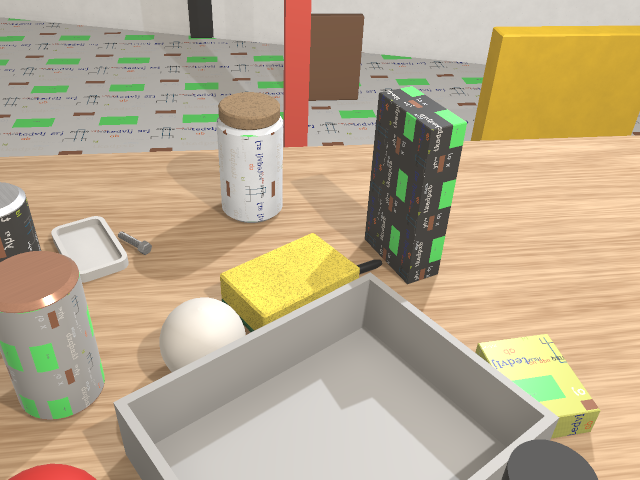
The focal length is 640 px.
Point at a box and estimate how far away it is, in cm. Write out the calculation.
Position in the image: (412, 181)
Edge pixels: (405, 282), (424, 94)
Size in the image = √((424 − 405)² + (282 − 94)²) = 189 px
Actual size ≈ 18.6 cm
Distance = focal length × actual size ÷ size in the image = 640 × 18.6 ÷ 189 = 63.0 cm
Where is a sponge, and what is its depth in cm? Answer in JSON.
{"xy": [285, 280], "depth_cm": 58.6}
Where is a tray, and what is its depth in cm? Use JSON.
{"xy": [91, 247], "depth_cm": 66.9}
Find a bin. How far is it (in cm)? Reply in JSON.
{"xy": [334, 401], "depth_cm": 51.9}
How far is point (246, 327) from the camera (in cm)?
58.5
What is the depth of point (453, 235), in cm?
71.7
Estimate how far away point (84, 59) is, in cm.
318.7
